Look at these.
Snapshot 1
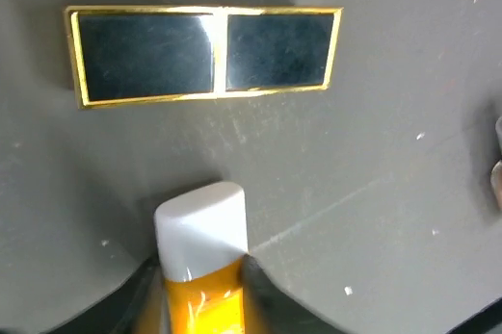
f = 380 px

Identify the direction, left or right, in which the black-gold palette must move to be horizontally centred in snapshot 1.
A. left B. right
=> B.
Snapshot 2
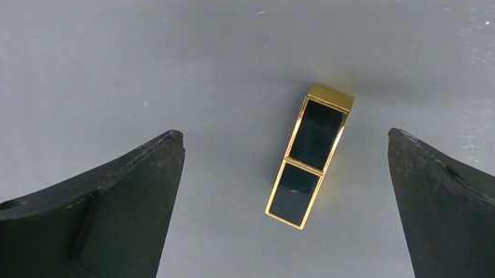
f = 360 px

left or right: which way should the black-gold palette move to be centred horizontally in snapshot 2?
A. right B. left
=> B.
